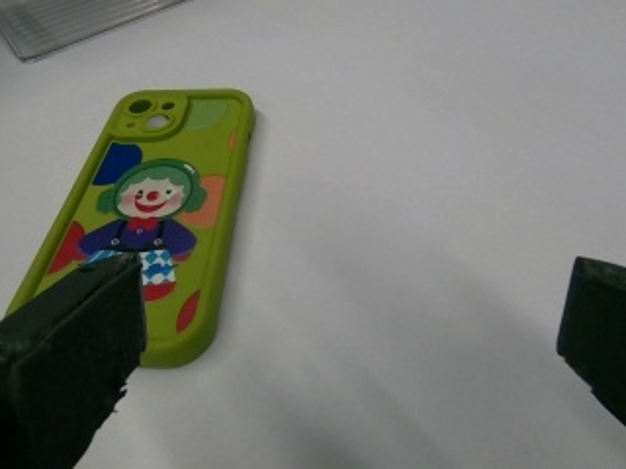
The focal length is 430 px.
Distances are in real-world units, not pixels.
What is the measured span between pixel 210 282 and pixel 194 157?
72 mm

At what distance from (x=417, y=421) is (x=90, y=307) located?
0.109 metres

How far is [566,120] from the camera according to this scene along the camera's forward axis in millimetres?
225

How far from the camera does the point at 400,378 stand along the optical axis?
0.146m

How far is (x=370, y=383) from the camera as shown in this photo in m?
0.146

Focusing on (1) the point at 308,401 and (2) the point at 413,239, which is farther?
(2) the point at 413,239

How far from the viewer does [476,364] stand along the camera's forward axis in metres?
0.148

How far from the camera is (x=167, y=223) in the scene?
17.8 centimetres

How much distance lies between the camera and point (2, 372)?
5.4 cm

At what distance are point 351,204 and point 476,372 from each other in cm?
8.8

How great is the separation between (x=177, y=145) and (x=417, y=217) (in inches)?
4.76

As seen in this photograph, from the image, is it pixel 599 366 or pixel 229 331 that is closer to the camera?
pixel 599 366

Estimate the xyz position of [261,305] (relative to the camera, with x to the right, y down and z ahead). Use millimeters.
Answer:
(-20, 28, 166)

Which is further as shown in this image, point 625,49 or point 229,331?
point 625,49

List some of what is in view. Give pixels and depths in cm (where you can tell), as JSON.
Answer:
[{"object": "clear tray", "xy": [71, 20]}, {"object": "green case", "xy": [149, 225], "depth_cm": 17.8}]

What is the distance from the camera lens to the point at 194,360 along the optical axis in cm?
15.4

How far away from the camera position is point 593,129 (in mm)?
219

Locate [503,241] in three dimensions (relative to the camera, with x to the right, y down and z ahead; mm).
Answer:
(80, 3, 179)
